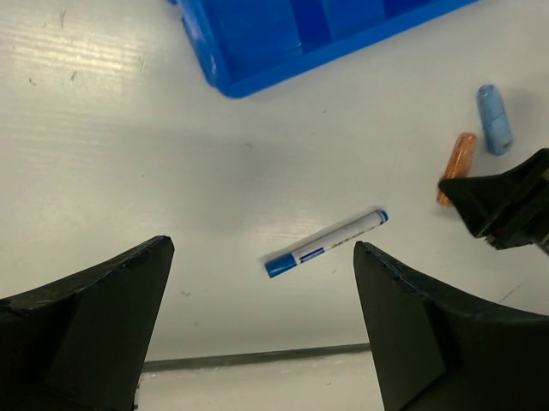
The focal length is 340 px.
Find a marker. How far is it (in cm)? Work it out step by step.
Pixel: (366, 223)
Edges: (267, 271), (386, 214)
Size in the image = √((386 − 267)² + (271 − 214)²) = 132 px
Physical size ≈ 14.1 cm
Distance from the camera = focal length × physical size ÷ size in the image = 340 × 14.1 ÷ 132 = 36.3 cm
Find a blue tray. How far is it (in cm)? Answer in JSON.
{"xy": [252, 44], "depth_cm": 27.1}
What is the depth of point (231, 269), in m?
0.34
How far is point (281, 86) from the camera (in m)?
0.29
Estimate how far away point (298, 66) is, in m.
0.21
